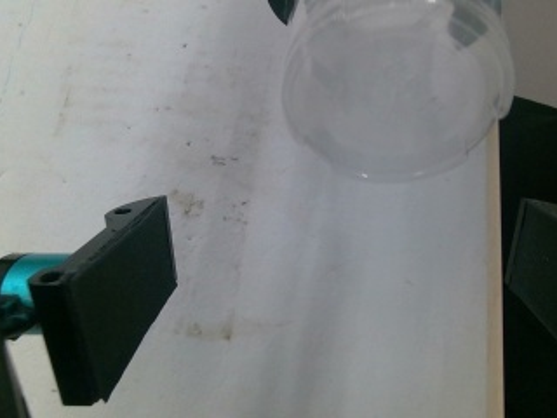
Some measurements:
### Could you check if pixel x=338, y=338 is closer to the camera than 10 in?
Yes

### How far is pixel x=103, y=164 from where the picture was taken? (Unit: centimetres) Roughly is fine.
It's roughly 23 cm from the lens.

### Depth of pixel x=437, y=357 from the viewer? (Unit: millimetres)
The camera is 196 mm from pixel x=437, y=357.

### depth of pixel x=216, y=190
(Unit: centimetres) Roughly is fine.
Pixel x=216, y=190 sits about 22 cm away.

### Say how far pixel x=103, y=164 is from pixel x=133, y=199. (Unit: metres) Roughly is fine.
Somewhere around 0.03 m.

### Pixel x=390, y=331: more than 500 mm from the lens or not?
No

